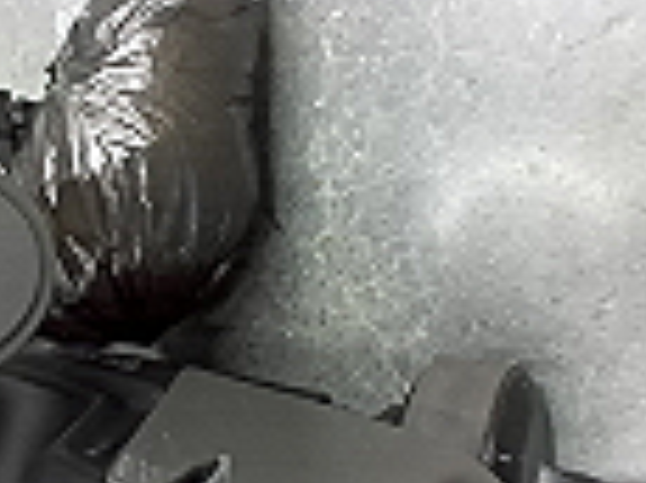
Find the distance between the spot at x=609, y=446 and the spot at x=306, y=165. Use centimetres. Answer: Close to 33.1 cm.
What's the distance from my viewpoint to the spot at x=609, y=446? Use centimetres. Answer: Close to 35.3 cm.
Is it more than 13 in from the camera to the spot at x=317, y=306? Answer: yes
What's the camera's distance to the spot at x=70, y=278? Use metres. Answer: The spot at x=70, y=278 sits about 0.418 m away.
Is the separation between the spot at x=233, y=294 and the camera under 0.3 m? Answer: no
